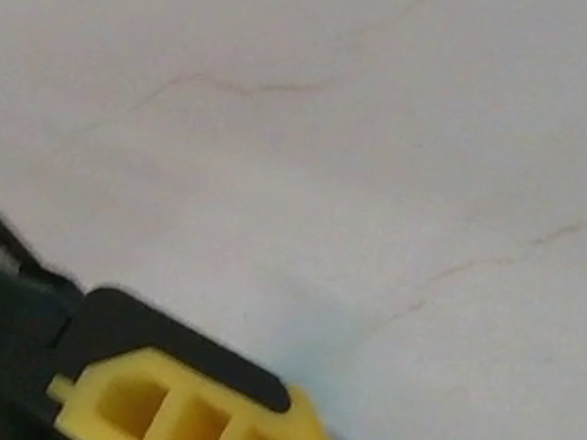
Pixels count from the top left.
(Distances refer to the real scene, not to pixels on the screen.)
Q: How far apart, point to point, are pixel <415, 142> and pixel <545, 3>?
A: About 7.4 cm.
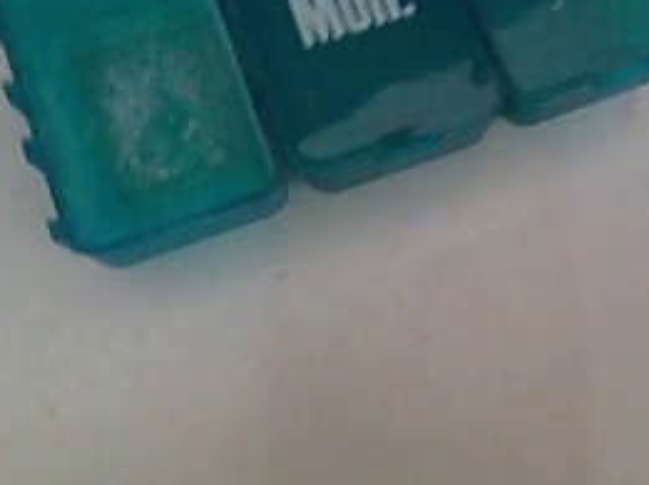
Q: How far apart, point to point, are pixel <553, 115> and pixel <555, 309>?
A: About 2.8 cm.
